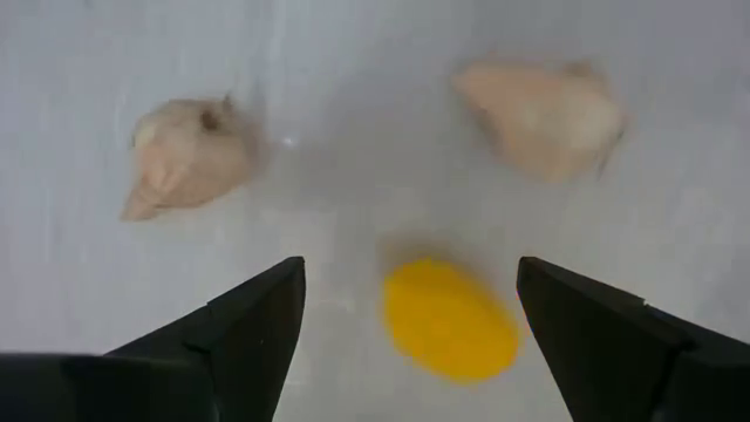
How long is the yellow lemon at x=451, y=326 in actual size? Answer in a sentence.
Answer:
The physical length of the yellow lemon at x=451, y=326 comes to roughly 2.7 in.
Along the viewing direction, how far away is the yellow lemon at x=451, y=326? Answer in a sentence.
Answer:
The distance from the camera to the yellow lemon at x=451, y=326 comes out to 6.3 in.
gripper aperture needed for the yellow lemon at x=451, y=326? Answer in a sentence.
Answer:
Side to side, the width of the yellow lemon at x=451, y=326 is about 1.8 in.
